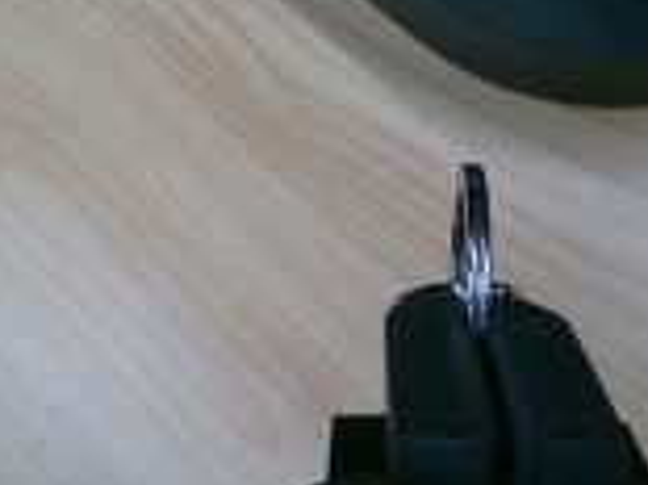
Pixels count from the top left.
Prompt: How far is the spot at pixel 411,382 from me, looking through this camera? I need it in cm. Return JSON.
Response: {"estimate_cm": 8.5}

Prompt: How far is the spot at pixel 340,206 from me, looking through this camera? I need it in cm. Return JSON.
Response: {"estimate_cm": 21.9}

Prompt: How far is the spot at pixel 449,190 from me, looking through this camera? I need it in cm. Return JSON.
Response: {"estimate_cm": 21.5}

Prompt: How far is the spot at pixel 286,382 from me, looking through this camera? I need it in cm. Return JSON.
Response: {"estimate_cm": 21.2}

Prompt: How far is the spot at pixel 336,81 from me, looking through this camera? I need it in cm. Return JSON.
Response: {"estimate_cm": 22.6}

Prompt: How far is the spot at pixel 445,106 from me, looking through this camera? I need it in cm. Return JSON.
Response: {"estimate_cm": 22.0}

